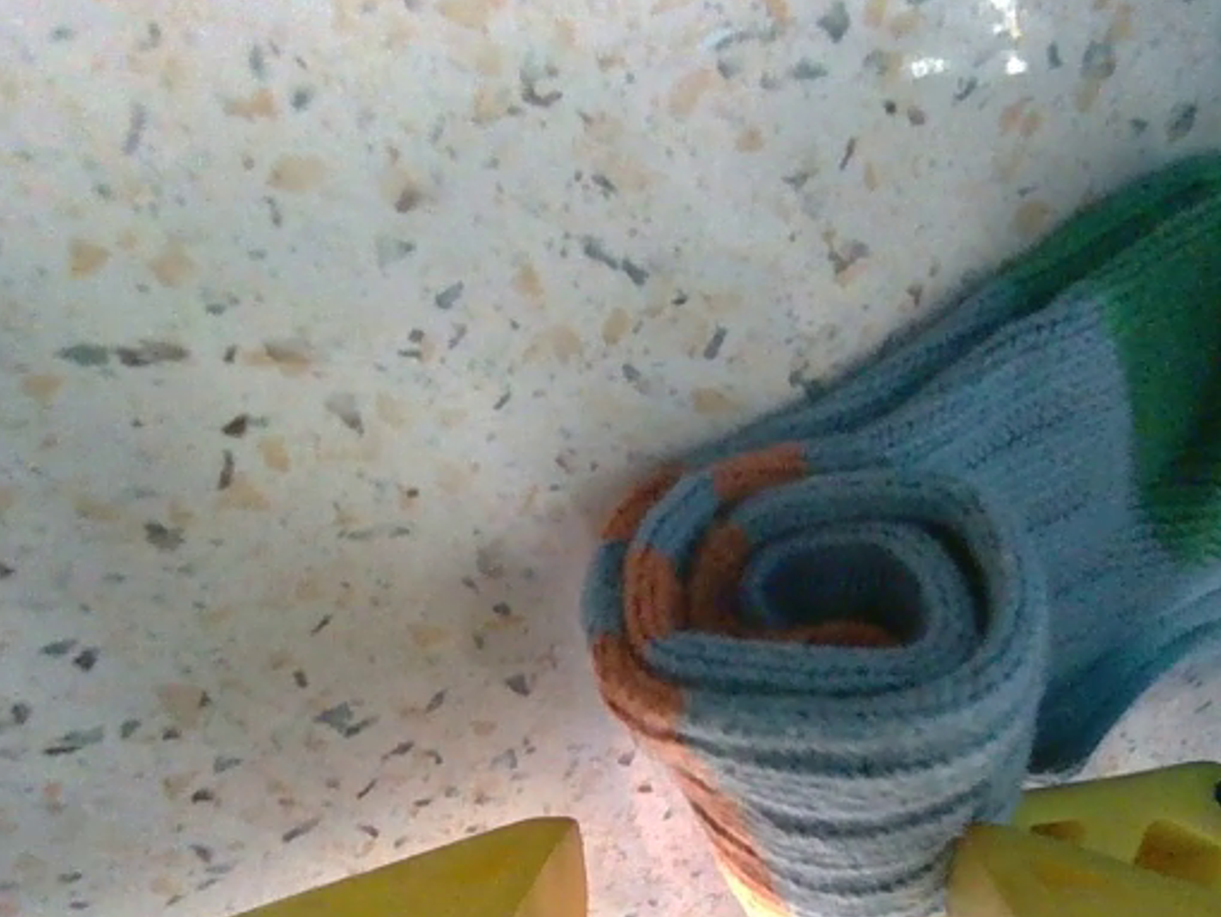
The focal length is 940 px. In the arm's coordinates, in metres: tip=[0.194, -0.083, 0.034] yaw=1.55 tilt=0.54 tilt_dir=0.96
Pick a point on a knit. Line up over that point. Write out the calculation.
Knit: pixel (1195, 420)
Where the gripper would land: (764, 870)
Error right in the picture ≈ 0.058 m
Error up in the picture ≈ 0.027 m
Picture right, in the arm's axes = (cos(yaw), sin(yaw)) = (cos(1.55), sin(1.55)) = (0.021, 1.000)
Picture up, in the arm's axes = (-sin(yaw), cos(yaw)) = (-1.000, 0.021)
Move = error right × picture right + error up × picture up = 0.058 × (0.021, 1.000) + 0.027 × (-1.000, 0.021) = (-0.026, 0.059) m
Target = tip + move = (0.194, -0.083) + (-0.026, 0.059) = (0.168, -0.024) m
Distance to move = √((-0.026)² + 0.059²) = 0.064 m
Already lined up (within 0.02 m)? 0.064 ≥ 0.02, so no
